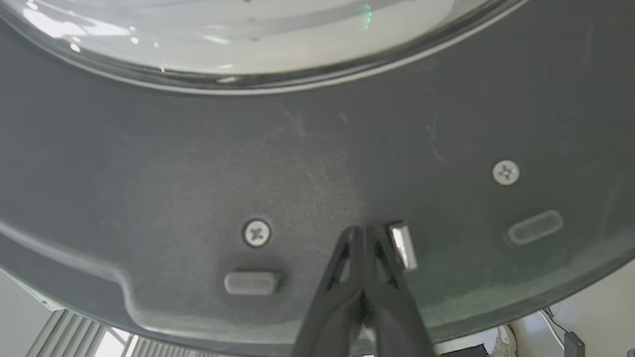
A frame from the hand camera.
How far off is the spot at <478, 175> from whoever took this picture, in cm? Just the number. 12.9
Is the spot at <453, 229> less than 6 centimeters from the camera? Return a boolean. False
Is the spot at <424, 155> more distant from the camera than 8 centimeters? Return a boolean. True
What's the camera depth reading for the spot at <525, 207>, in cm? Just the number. 12.2
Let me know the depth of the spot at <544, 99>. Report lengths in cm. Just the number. 13.2
